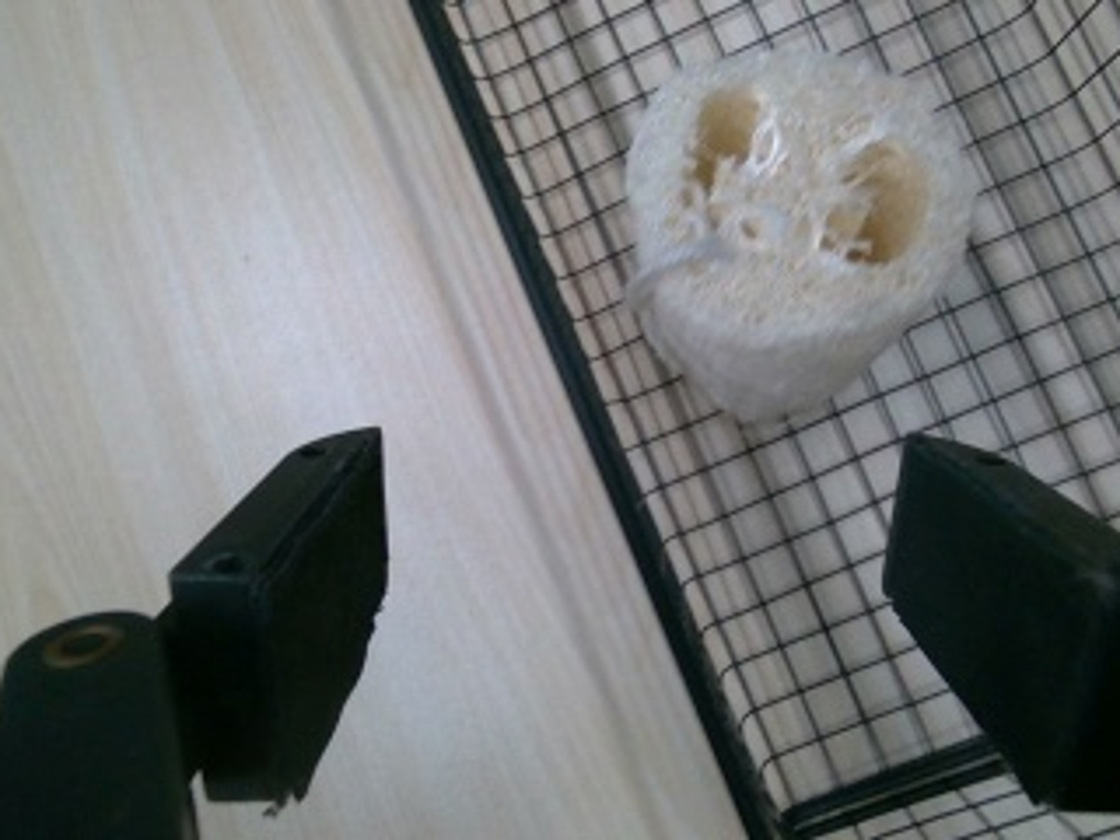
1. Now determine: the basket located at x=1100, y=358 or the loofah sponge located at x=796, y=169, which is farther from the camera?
The basket.
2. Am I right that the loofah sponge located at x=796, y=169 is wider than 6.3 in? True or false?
False.
